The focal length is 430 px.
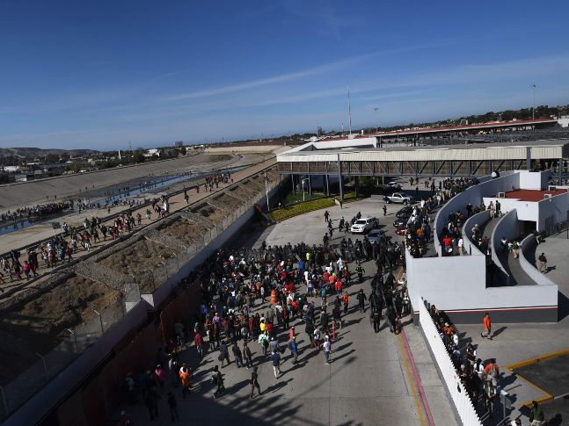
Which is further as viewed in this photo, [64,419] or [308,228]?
[308,228]

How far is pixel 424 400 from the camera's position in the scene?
12283mm

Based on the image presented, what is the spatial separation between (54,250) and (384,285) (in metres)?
18.0

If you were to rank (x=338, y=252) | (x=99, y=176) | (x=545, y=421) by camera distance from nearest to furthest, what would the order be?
(x=545, y=421) → (x=338, y=252) → (x=99, y=176)

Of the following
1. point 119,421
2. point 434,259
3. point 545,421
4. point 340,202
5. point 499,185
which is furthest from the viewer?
point 340,202

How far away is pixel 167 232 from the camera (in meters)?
30.7

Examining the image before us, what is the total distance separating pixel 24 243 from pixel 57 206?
16054 millimetres

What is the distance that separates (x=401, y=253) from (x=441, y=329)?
32.3 ft

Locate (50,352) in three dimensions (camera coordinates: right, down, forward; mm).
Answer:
(-6911, 4135, 12940)

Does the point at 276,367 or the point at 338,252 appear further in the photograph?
the point at 338,252

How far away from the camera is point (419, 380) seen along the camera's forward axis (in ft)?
43.7

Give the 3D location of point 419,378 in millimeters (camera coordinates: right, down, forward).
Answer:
(4263, 5201, 13465)

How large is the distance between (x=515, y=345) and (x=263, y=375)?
893 centimetres

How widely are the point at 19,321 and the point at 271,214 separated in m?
26.4

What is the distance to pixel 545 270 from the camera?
2185 centimetres

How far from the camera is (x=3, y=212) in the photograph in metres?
46.8

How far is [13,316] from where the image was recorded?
17233 mm

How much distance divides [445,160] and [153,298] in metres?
28.6

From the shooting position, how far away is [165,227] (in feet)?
103

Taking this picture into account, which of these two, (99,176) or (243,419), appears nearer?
(243,419)

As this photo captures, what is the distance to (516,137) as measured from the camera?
53.4 meters

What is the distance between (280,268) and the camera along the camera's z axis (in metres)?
22.9

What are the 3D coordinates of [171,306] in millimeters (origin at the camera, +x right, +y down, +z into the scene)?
(-4754, 3951, 18238)
